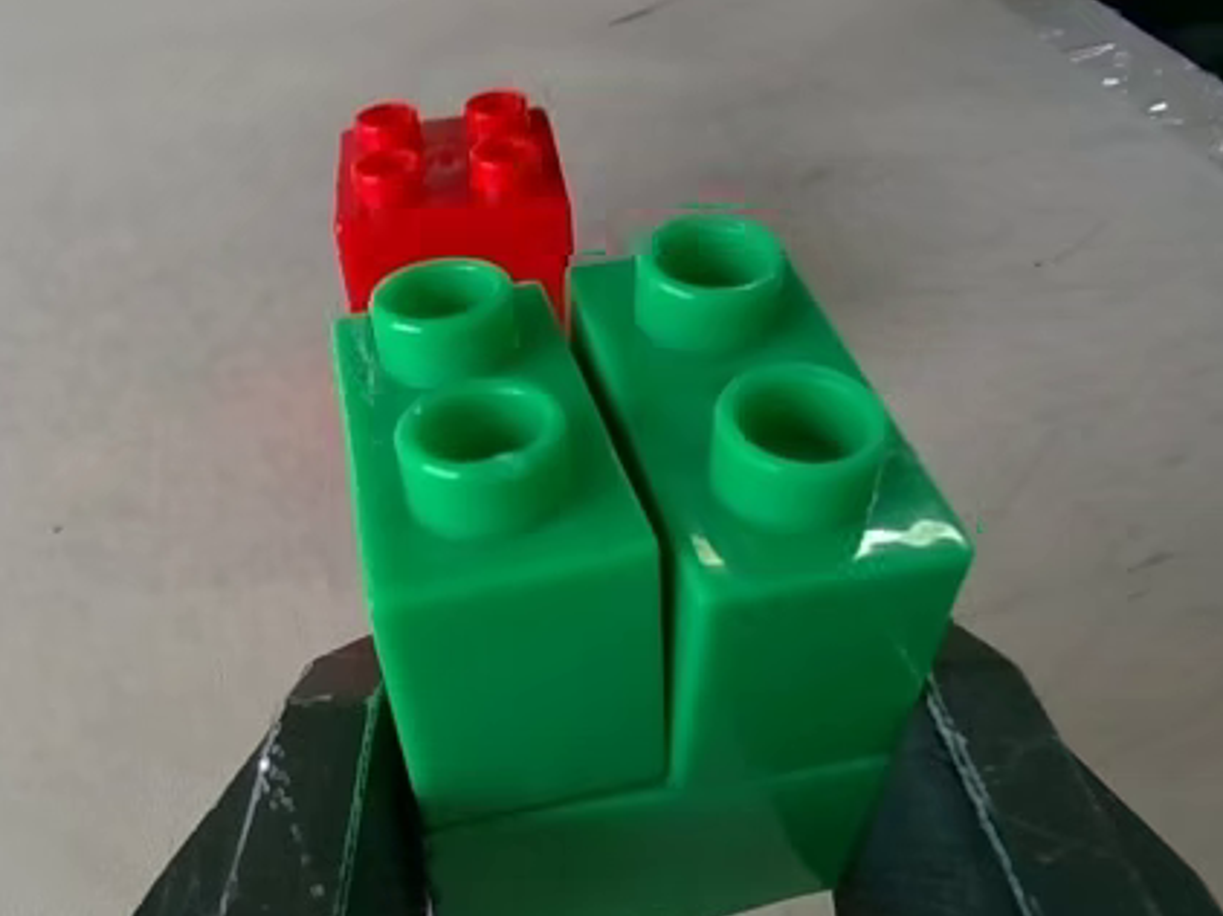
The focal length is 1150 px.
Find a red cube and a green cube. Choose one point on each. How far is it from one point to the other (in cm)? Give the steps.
Red cube: at (459, 186), depth ~ 15.3 cm
Green cube: at (508, 552), depth ~ 6.7 cm
Offset across the image ~ 5.2 cm
Depth offset = 15.3 - 6.7 = 8.6 cm
Distance = sqrt(offset across the image**2 + depth offset**2) = sqrt(5.2**2 + 8.6**2) = 10.0 cm
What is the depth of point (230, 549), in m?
0.16
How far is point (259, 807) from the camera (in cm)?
7.0
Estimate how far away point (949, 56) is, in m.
0.26
